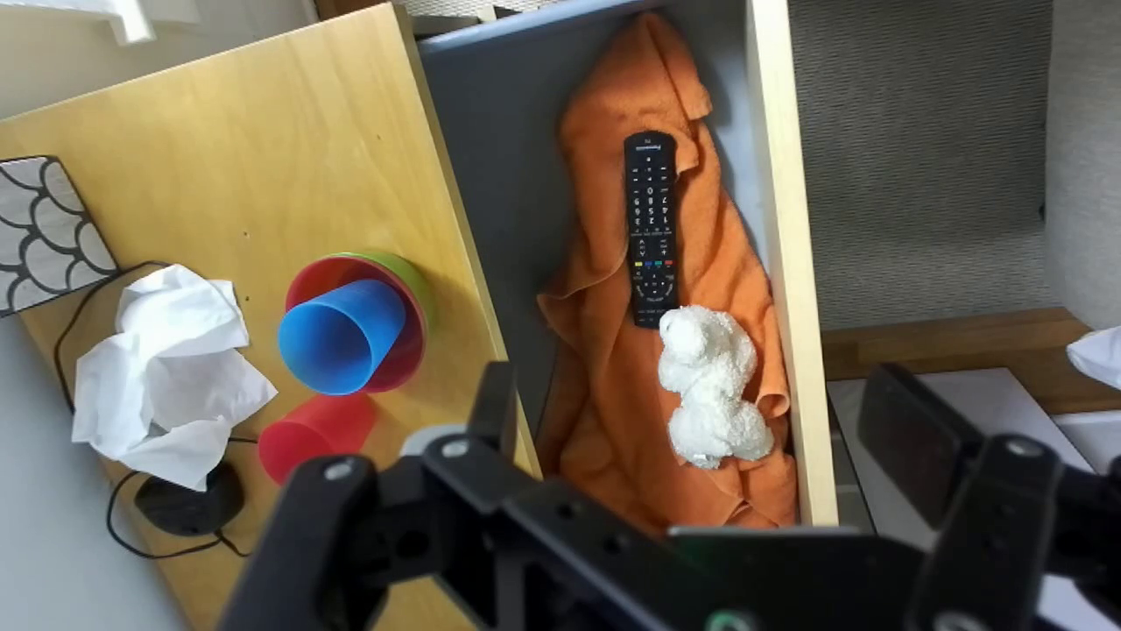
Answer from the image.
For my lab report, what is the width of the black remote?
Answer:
5.0 cm
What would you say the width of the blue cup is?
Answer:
9.4 cm
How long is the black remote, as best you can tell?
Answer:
20.9 cm
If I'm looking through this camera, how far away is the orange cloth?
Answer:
77.8 cm
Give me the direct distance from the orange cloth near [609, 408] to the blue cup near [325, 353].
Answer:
37.2 cm
